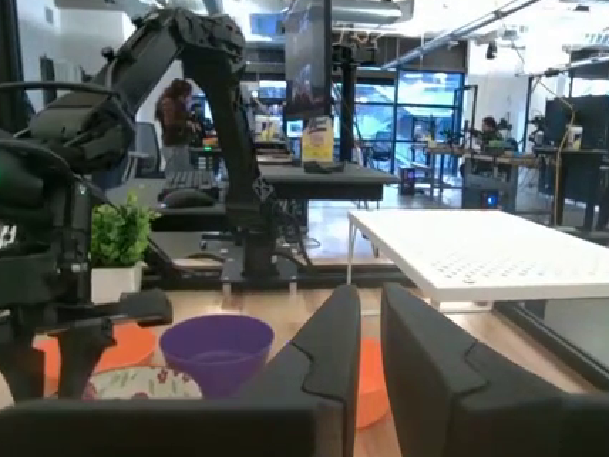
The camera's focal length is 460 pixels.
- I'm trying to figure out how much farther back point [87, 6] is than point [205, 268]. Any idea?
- 3.79 metres
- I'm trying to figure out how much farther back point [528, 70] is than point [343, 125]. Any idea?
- 3.08 metres
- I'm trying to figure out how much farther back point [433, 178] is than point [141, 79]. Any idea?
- 4.07 metres
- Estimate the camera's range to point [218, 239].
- 1.11 metres
